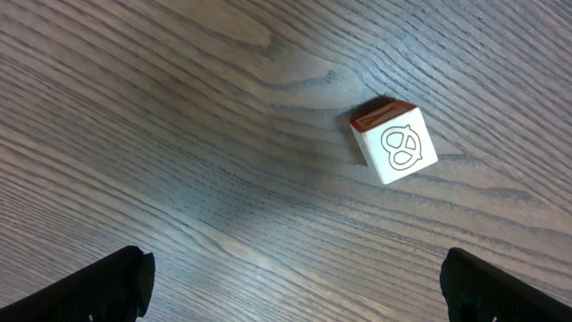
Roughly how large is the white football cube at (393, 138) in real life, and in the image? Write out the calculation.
Actual size ≈ 3.8 cm
Edges: (380, 108), (409, 172)
Apparent size = √((409 − 380)² + (172 − 108)²) = 70 px
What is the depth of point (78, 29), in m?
0.154
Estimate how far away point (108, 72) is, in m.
0.161
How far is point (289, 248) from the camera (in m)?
0.195
